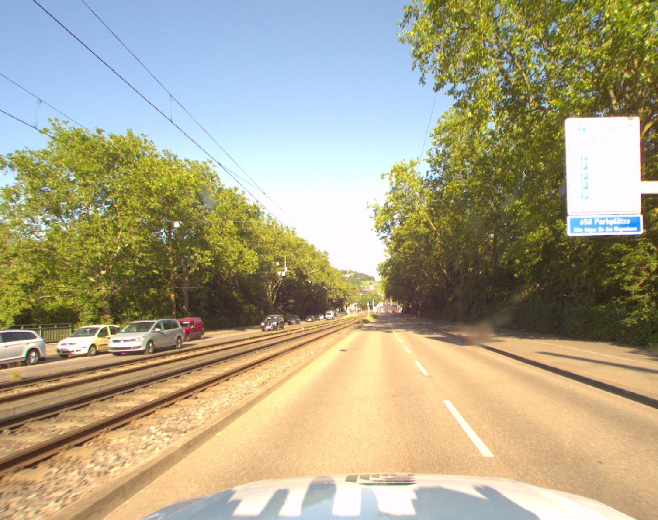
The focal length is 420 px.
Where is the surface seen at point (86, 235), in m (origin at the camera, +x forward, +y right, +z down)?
(36.78, -19.11, -1.70)

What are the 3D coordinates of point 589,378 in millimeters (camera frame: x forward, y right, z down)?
(8154, 5490, 2431)

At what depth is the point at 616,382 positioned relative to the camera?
7275mm

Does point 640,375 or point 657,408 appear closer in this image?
point 657,408

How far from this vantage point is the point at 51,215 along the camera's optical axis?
3335cm

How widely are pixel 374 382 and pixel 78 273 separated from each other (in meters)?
33.1

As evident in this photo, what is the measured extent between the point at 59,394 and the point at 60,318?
1143 inches

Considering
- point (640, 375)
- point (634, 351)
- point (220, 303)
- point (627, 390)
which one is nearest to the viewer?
point (627, 390)

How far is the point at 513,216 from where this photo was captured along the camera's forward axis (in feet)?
60.9

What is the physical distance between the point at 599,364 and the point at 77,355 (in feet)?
74.2

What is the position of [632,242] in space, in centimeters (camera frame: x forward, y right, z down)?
(1296, 990, -58)

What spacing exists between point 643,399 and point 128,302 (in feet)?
125

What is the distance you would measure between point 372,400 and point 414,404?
0.78m

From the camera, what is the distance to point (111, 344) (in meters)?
23.3

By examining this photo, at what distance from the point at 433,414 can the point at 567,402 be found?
250 centimetres

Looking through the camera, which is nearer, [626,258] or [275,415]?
[275,415]

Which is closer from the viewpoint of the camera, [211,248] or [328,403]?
[328,403]

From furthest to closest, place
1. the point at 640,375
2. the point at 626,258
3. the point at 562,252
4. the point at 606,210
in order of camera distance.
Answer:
the point at 562,252
the point at 626,258
the point at 606,210
the point at 640,375

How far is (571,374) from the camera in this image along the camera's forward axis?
8.92 metres

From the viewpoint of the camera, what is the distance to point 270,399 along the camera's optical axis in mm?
7415

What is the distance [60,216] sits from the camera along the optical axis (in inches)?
1304

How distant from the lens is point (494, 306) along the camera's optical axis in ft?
109

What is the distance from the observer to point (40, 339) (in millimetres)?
18932
